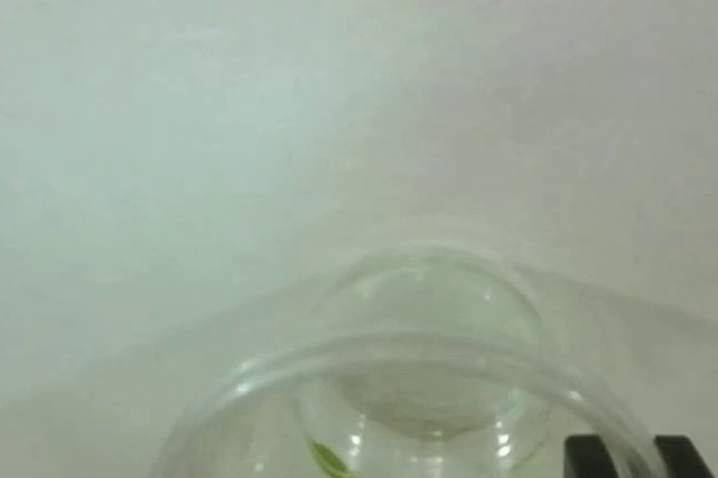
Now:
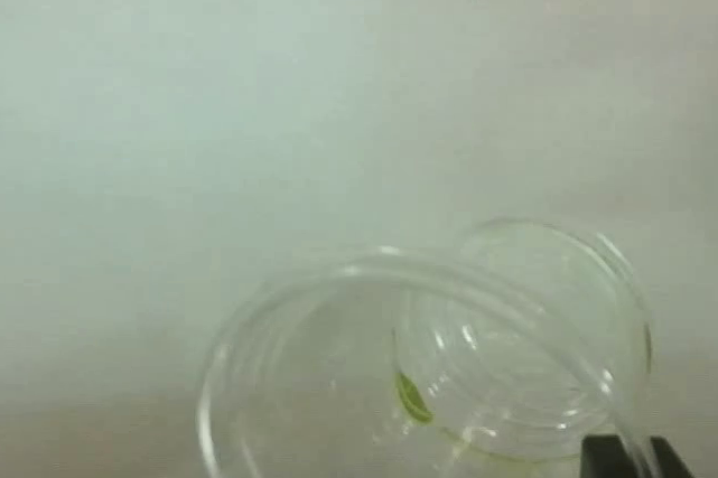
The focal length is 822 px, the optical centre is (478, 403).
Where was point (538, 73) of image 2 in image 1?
[631, 169]
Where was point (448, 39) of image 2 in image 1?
[511, 121]
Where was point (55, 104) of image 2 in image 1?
out of view
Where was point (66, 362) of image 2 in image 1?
out of view
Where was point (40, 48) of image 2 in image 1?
out of view
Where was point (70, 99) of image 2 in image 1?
out of view
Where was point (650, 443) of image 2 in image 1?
on the gripper
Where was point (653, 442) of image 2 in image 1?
on the gripper
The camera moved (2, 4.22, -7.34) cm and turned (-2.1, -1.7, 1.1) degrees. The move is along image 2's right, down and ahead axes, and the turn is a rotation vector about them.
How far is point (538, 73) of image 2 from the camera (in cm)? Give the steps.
Match in image 1: (631, 169)
Lens distortion: small
Corrected for the turn = (631, 169) rotated by (2.1, 1.7, -1.1) degrees = (653, 131)
Shift in x = 653 - 538 = 115 px
Pixels from centre = 653 - 478 = 175 px
Depth = (focal length * move right - pixels from centre * move ahead) / shift = (822 * 2 - 175 * (-7.34)) / 115 = (1644 - (-1284.5)) / 115 = 2928.5 / 115 = 25.5 cm
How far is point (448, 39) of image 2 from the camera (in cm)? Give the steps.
Match in image 1: (511, 121)
Lens distortion: small
Corrected for the turn = (511, 121) rotated by (2.1, 1.7, -1.1) degrees = (530, 86)
Shift in x = 530 - 448 = 82 px
Pixels from centre = 530 - 478 = 52 px
Depth = (focal length * move right - pixels from centre * move ahead) / shift = (822 * 2 - 52 * (-7.34)) / 82 = (1644 - (-381.68)) / 82 = 2025.68 / 82 = 24.7 cm
